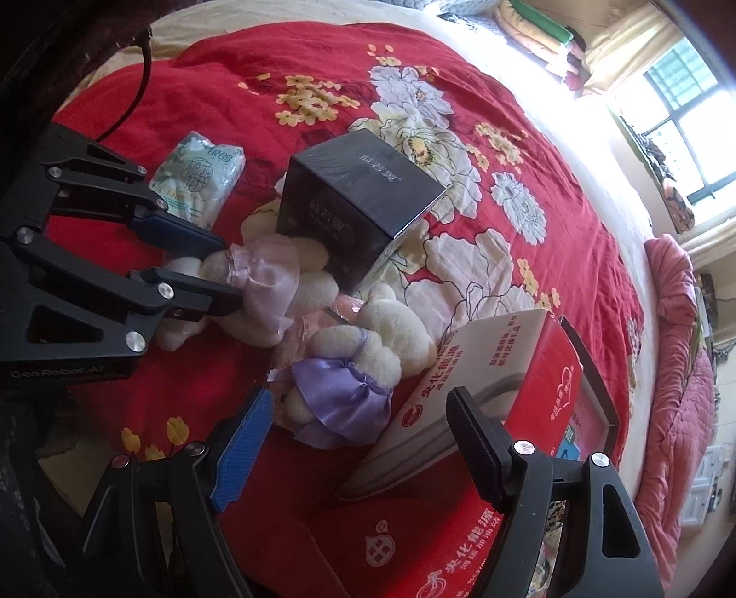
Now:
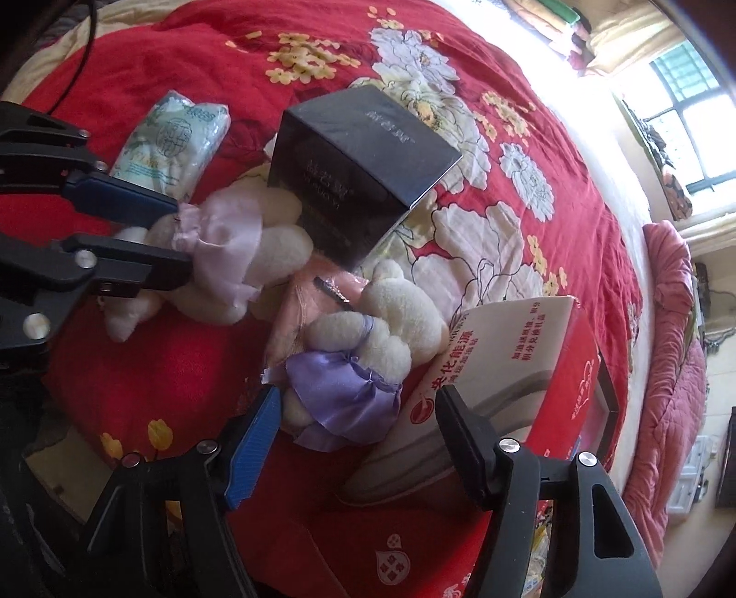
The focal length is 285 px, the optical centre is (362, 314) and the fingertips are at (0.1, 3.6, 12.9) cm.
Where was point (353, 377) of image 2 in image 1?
[350, 379]
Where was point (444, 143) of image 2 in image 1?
[430, 179]
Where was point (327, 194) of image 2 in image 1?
[327, 228]
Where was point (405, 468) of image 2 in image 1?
[395, 463]
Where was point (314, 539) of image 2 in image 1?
[313, 534]
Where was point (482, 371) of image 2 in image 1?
[463, 378]
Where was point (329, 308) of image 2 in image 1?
[329, 323]
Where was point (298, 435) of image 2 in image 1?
[298, 431]
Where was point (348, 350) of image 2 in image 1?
[346, 357]
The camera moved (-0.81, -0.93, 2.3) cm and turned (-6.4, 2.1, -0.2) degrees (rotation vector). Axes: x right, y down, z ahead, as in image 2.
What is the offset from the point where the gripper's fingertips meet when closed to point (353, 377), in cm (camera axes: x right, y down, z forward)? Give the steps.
Same point in image 1: (350, 379)
Lens distortion: small
Corrected for the turn = (350, 379) rotated by (6.4, -2.1, 0.2) degrees = (340, 346)
Disparity in y = 346 − 377 = -31 px
Pixels from centre = 346 − 314 = 32 px
Depth = (focal length × move down − pixels from centre × move ahead) / disparity = (285 × (-0.93) − 32 × 2.3) / (-31) = (-265.05 − 73.6) / (-31) = -338.65 / (-31) = 10.9 cm
Right of the camera = (x − centre x) × depth / focal length = (353 − 362) × 10.9 / 285 = -0.3 cm
Down from the camera = (y − centre y) × depth / focal length = (377 − 314) × 10.9 / 285 = 2.4 cm
Offset = (right, down, depth) − fingertips = (-0.3, 2.4, 10.9) − (0.1, 3.6, 12.9) = (-0.4, -1.2, -2.0) cm
Between the fingers? maybe
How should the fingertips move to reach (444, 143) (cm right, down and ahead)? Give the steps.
Same point in image 1: (430, 179)
Lens distortion: too large to triangulate
Estimated depth ≈ 13.4 cm
Right of the camera ≈ 4.6 cm
Down from the camera ≈ -9.6 cm
Offset = (right, down, depth) − fingertips = (4.6, -9.6, 13.4) − (0.1, 3.6, 12.9) = (4.5, -13.2, 0.5) cm
Between the fingers? no
